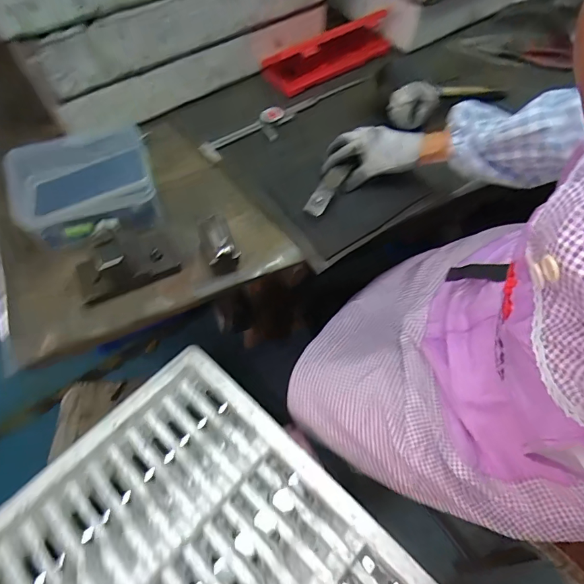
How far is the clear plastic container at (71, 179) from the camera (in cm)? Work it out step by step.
Endpoints: (8, 203), (153, 174)
Physical span ≈ 20.5 cm
Span in pixels = √((153 - 8)² + (203 - 174)²) = 148 px
Focal length ≈ 400 px
Distance = focal length · physical span / span in pixels = 400 · 20.5 / 148 = 55.4 cm
